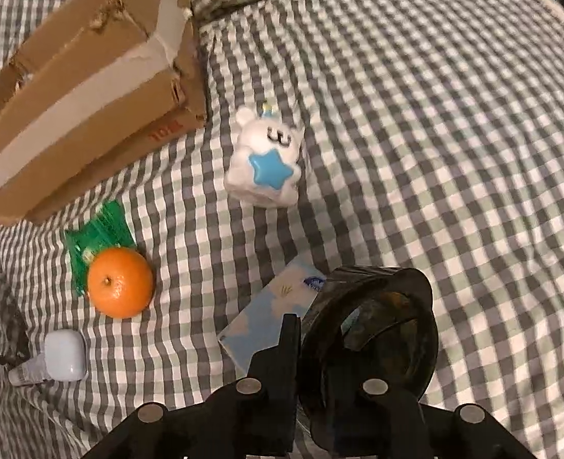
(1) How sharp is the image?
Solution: Slightly soft and grainy, but clear enough
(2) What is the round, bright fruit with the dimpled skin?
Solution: It looks like an orange or a similar citrus fruit.
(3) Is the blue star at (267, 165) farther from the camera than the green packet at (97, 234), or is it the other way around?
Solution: the green packet
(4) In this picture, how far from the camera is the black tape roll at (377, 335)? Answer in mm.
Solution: 111 millimeters, roughly.
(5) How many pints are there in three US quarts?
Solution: Six pints
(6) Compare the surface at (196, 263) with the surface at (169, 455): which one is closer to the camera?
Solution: The surface at (169, 455), it seems.
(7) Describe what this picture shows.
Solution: A black gripper is at a dark ring-shaped object on a checked cloth, with a cardboard box, a white bear figure, a citrus fruit, a green packet and a few other small items around it.
